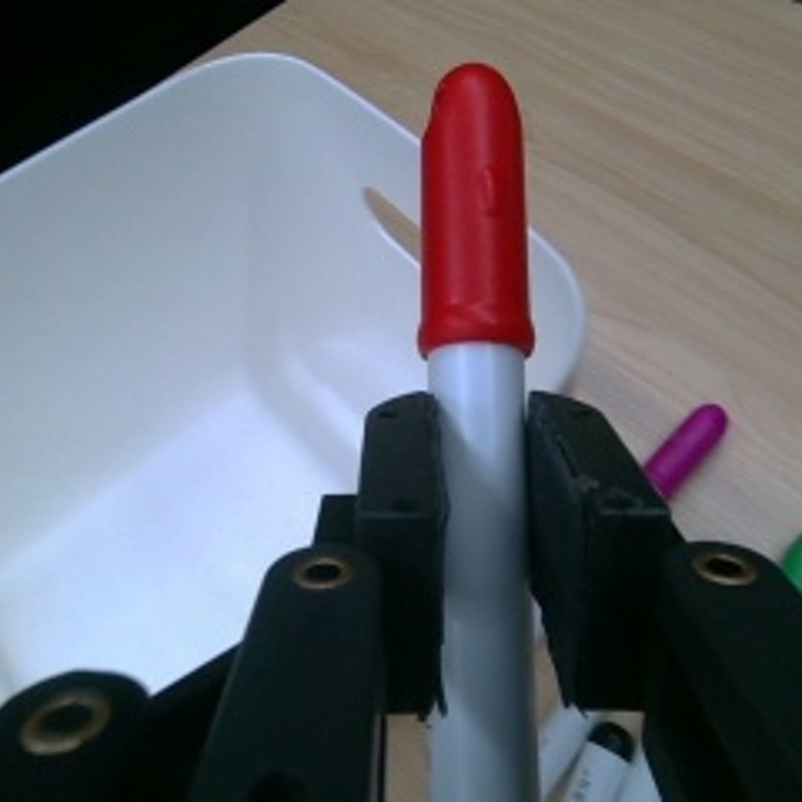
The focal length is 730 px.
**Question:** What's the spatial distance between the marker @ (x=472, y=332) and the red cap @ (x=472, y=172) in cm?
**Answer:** 3

